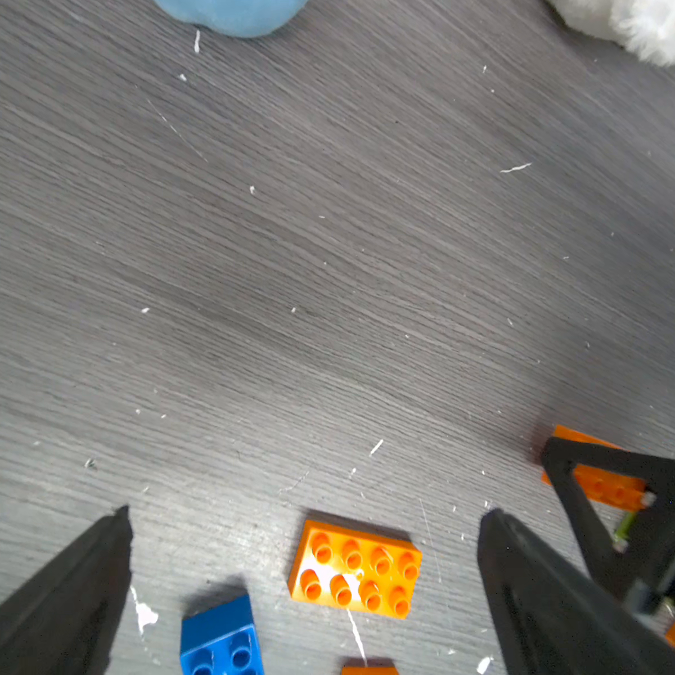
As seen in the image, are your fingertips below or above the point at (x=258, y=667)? above
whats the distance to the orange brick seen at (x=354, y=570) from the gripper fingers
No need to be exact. about 10 cm
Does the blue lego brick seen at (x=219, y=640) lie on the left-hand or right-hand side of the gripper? left
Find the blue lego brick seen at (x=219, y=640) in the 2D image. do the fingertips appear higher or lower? higher
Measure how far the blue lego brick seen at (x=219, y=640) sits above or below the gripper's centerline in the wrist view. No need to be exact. down 9 cm
